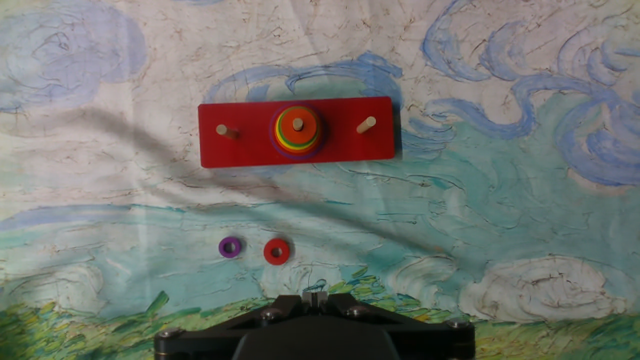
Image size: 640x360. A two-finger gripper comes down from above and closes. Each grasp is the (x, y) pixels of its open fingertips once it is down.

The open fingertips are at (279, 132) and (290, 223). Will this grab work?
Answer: No

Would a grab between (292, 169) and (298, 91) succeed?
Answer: Yes

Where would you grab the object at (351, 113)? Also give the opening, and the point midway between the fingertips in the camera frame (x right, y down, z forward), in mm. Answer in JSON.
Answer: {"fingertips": [[298, 85], [300, 174]], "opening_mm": 77, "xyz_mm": [-21, -40, 392]}

